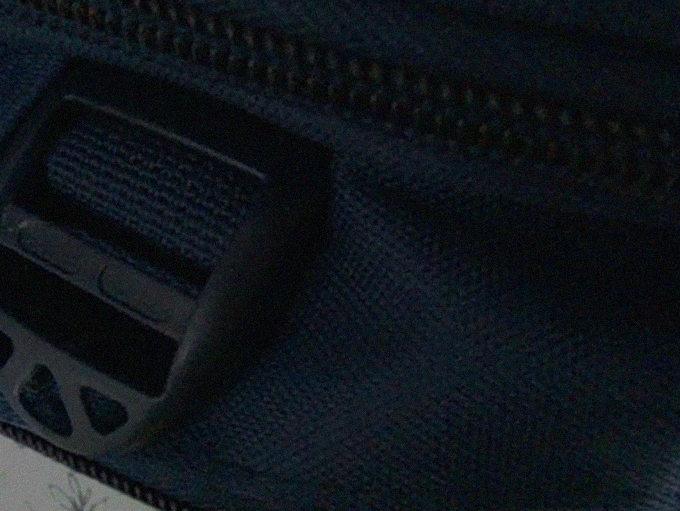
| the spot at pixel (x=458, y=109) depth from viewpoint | 6.4 centimetres |
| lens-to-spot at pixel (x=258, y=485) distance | 7.9 centimetres |
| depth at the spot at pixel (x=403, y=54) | 6.4 centimetres |
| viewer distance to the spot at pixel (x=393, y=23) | 6.4 centimetres |
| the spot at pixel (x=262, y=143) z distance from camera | 7.1 centimetres |
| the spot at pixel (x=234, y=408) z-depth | 7.8 centimetres |
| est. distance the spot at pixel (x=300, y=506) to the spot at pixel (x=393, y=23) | 5.2 centimetres |
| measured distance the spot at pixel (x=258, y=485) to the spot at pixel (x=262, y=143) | 3.9 centimetres |
